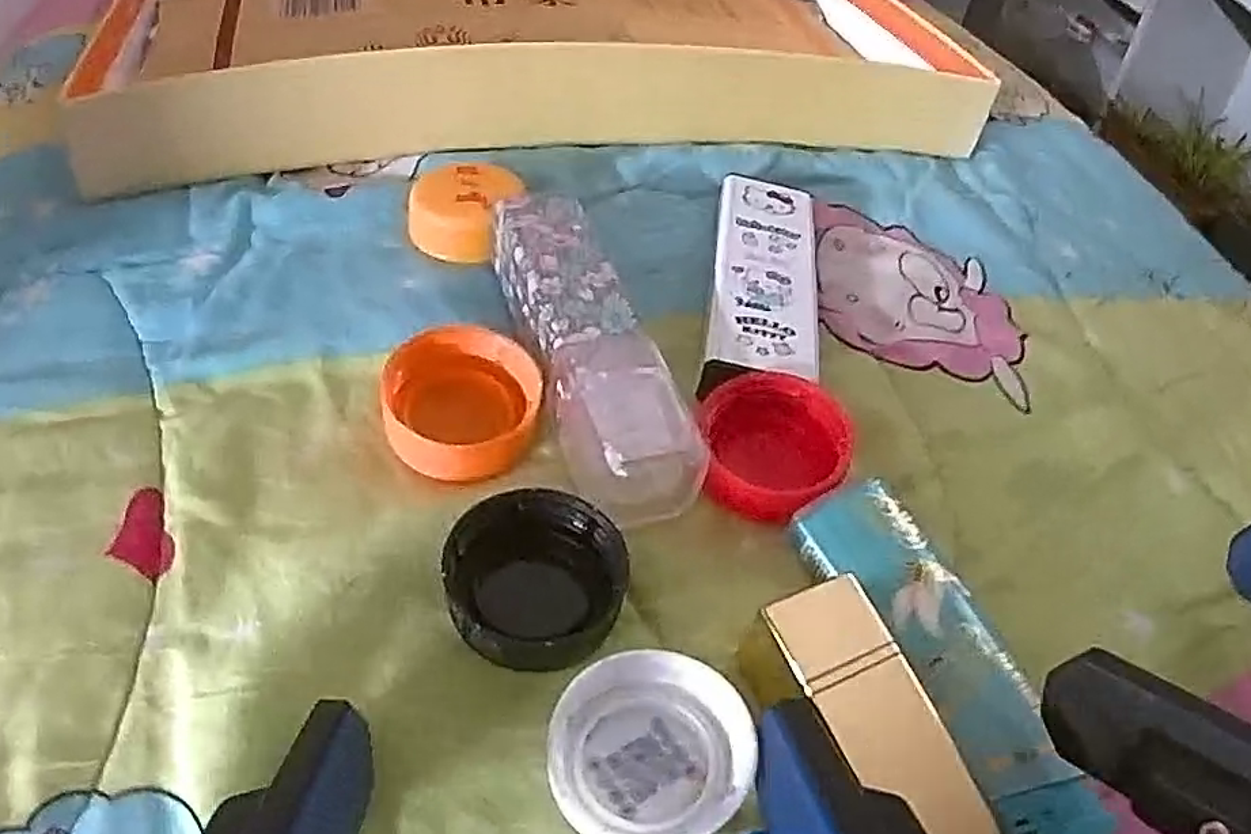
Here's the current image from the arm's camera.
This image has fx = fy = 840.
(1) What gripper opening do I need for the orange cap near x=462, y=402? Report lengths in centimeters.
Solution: 3.1 centimeters
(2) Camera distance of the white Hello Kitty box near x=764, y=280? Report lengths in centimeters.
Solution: 18.3 centimeters
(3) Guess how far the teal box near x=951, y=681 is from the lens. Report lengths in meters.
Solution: 0.127 meters
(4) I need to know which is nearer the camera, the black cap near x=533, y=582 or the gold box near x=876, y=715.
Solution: The gold box
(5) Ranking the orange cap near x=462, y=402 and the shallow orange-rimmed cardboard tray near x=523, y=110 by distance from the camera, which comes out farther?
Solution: The shallow orange-rimmed cardboard tray
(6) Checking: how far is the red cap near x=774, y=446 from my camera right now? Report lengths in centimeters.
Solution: 16.1 centimeters
